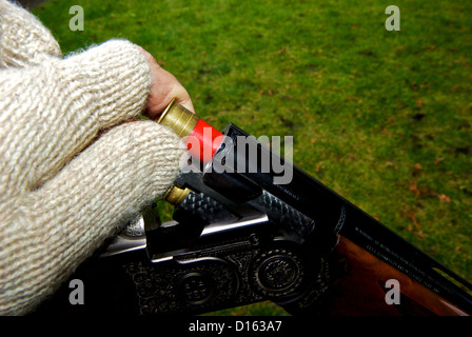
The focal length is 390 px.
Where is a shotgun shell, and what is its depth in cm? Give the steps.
Location: (192, 131)
Edge pixels: (166, 107), (215, 152)
Size in pixels = √((215 − 166)² + (152 − 107)²) = 67 px
Actual size ≈ 3.8 cm
Distance from the camera = focal length × actual size ÷ size in pixels = 390 × 3.8 ÷ 67 = 22.1 cm
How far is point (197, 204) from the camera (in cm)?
24.4
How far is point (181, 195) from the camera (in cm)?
24.0
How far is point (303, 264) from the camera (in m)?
0.266
